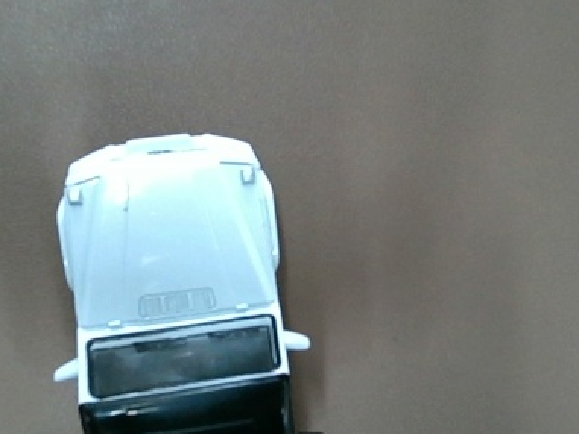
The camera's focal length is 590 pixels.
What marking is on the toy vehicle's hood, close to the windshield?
a slotted vent-like grille
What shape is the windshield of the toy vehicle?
It is roughly a wide rectangle with rounded corners.
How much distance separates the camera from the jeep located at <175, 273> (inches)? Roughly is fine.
5
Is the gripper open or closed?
can't tell, gripper isn't clearly visible
